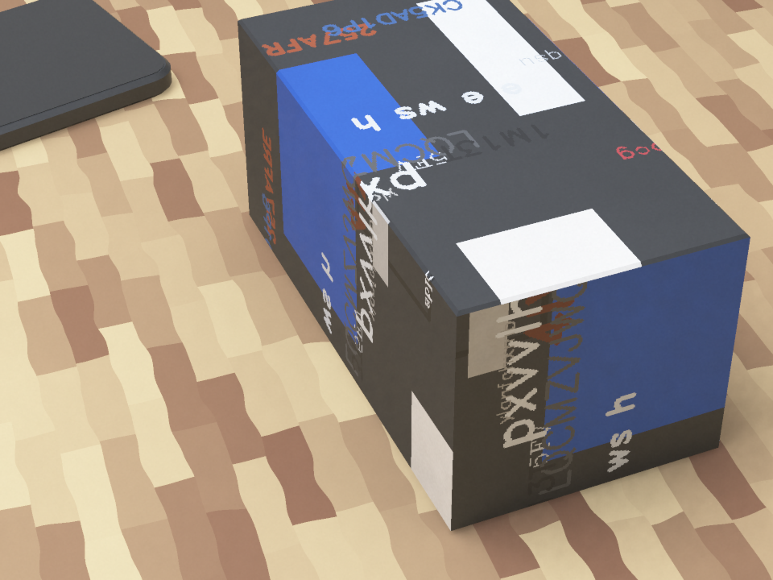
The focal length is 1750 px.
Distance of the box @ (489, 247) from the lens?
Roughly 387 mm from the viewpoint.

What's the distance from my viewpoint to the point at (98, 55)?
Approximately 569 mm.

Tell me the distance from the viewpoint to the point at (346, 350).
451 mm from the camera.

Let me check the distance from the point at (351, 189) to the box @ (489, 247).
About 44 mm.

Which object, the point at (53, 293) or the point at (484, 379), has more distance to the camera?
The more distant is the point at (53, 293).

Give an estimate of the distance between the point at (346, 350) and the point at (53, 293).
They're about 88 mm apart.

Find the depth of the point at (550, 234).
Maybe 391 mm.

